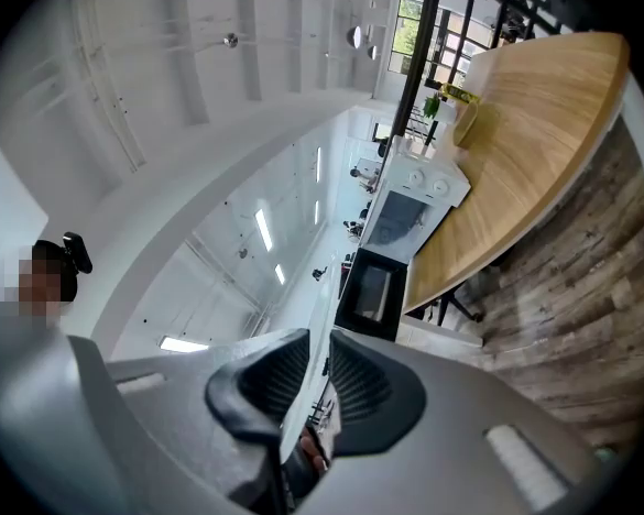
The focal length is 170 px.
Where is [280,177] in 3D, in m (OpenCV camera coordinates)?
(-1.082, -2.057, 3.950)

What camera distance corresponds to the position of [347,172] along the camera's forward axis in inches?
219.70

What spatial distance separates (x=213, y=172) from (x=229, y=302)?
3512 mm

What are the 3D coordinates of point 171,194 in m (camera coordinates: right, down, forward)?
(-1.226, -0.499, 1.016)

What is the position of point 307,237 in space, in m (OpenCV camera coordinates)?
(-0.564, -0.800, 6.487)

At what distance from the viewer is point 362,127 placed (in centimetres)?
461.2

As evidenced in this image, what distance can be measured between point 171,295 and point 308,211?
15.815 ft

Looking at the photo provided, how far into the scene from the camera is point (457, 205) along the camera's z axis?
0.433m

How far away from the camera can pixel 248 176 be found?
148.4 centimetres

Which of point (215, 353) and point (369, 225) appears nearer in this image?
point (215, 353)

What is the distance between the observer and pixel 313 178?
5.221 m

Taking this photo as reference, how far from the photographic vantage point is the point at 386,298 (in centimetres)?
66.7

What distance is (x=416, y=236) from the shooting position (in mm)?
648

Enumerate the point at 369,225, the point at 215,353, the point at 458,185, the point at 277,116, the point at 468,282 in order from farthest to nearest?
the point at 277,116 → the point at 468,282 → the point at 369,225 → the point at 458,185 → the point at 215,353

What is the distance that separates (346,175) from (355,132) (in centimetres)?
156.3

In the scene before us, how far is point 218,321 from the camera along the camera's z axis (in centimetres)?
360.7

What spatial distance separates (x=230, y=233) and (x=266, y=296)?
282.2 centimetres

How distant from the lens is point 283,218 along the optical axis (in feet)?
15.510

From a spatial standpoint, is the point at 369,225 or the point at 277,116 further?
the point at 277,116

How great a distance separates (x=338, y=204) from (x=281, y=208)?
2664mm

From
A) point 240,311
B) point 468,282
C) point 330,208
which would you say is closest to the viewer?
point 468,282

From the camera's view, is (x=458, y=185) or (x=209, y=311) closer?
(x=458, y=185)

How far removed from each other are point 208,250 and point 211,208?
6.745 ft
